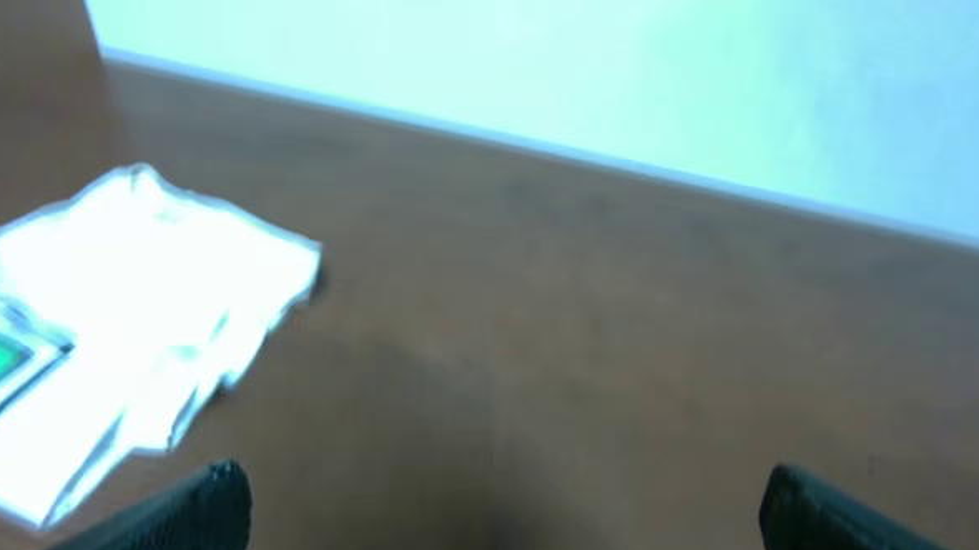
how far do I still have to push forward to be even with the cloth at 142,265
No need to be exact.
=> 24 centimeters
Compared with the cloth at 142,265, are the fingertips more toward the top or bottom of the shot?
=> Bottom
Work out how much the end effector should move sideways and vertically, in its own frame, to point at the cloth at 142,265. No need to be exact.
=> Left: 23 centimeters and down: 6 centimeters
